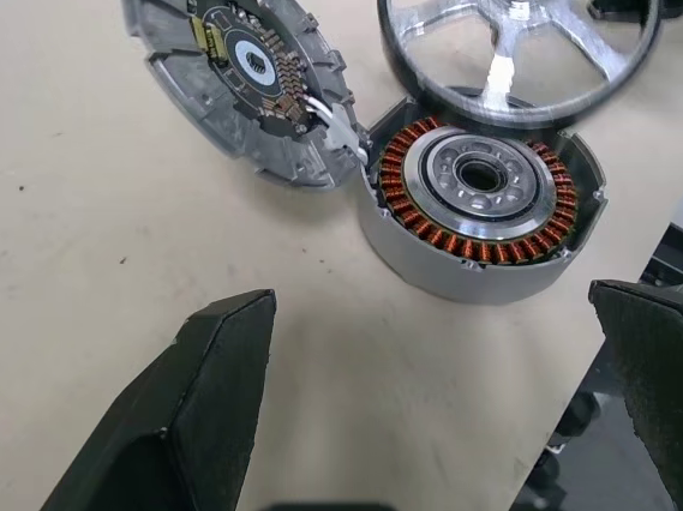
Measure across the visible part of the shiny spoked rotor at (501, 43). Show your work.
Actual size ≈ 10.2 cm
Edge pixels: (385, 43), (653, 43)
Size in the image = 653 - 385 = 268 px
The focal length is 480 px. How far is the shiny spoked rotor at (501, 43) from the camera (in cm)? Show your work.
Distance from the camera = focal length * actual size / size in the image = 480 * 10.2 / 268 = 18.3 cm
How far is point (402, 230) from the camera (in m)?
0.15
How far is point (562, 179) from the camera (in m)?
0.18
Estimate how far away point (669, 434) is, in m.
0.08
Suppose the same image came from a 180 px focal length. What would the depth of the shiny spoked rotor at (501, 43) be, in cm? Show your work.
Distance from the camera = focal length * actual size / size in the image = 180 * 10.2 / 268 = 6.9 cm
